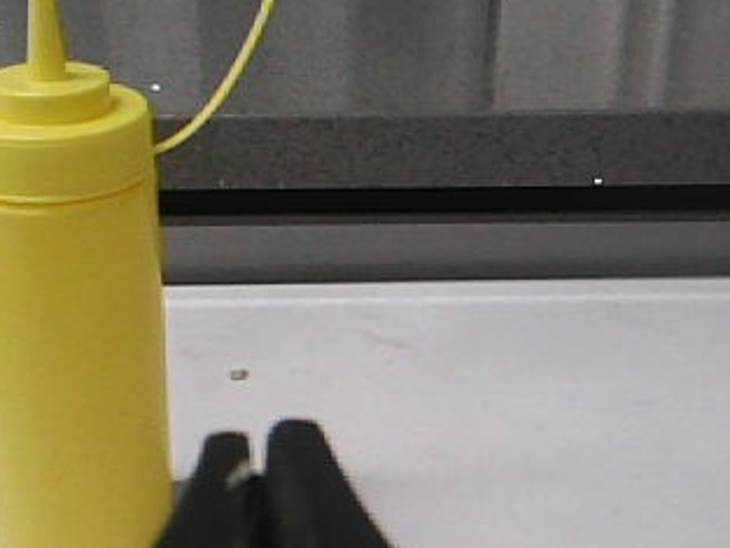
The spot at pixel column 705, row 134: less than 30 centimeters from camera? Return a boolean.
false
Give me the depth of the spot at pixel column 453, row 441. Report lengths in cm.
48.5 centimeters
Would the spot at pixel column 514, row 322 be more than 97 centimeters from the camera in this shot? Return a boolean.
false
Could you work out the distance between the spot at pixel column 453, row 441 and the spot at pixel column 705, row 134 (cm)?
21.6 centimeters
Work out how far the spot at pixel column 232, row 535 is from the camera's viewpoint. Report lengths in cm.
9.0 centimeters
